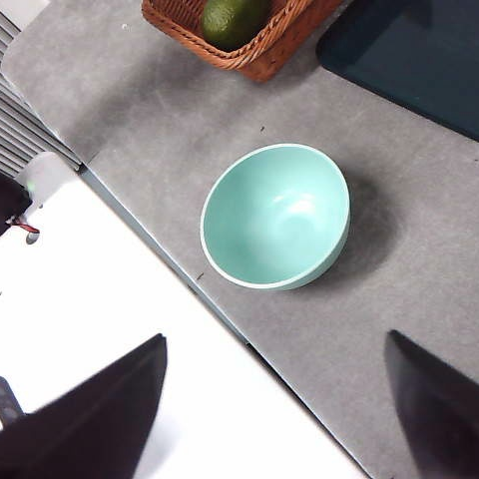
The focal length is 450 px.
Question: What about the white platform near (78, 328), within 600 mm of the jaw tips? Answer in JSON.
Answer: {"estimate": true}

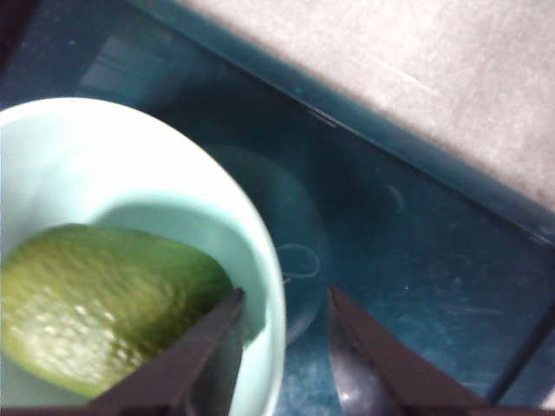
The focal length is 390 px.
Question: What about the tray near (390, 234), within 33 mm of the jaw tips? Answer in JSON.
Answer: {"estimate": false}

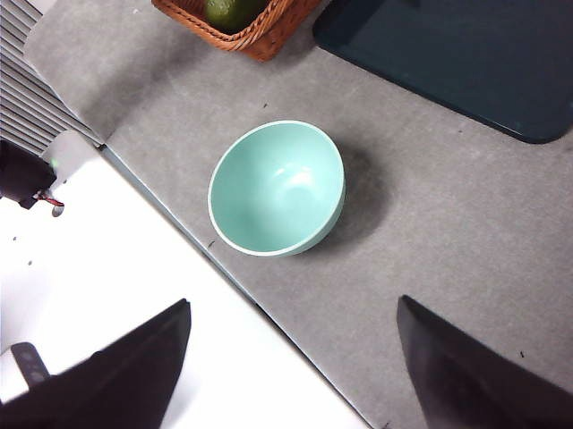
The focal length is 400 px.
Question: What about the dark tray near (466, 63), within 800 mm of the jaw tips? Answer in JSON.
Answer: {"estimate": true}

